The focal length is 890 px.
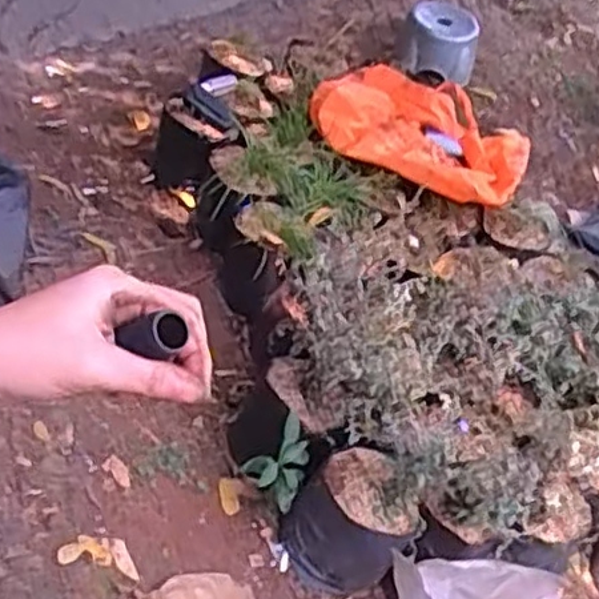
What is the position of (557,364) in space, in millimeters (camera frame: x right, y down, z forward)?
(411, 104, 1431)

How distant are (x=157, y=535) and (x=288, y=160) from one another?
786 millimetres

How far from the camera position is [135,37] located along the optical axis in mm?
2212

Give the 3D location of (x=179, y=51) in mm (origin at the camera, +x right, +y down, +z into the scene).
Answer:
(-295, -605, 2201)

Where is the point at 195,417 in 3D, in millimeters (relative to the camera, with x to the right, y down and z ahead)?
(-161, 181, 1362)

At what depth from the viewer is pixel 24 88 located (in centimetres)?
190.7

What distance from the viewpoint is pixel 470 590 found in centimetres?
112.6

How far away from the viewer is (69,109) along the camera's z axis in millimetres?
1881

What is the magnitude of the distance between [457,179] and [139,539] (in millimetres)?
953

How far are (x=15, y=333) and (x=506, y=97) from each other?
7.201ft

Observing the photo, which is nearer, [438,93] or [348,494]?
[348,494]

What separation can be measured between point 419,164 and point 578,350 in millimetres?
477

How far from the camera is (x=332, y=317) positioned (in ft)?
4.063

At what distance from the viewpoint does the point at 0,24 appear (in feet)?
6.546

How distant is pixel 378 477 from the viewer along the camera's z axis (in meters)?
1.212

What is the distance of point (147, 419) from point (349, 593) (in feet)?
1.219

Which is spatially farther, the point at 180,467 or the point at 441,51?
the point at 441,51

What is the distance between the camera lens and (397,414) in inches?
49.52

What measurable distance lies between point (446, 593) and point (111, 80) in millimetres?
1419

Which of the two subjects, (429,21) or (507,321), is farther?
(429,21)

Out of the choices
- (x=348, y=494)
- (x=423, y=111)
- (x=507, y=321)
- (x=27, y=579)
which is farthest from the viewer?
(x=423, y=111)

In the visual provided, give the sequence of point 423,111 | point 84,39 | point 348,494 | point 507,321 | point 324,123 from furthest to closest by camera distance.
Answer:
1. point 84,39
2. point 423,111
3. point 324,123
4. point 507,321
5. point 348,494

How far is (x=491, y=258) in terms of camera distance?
1.676m
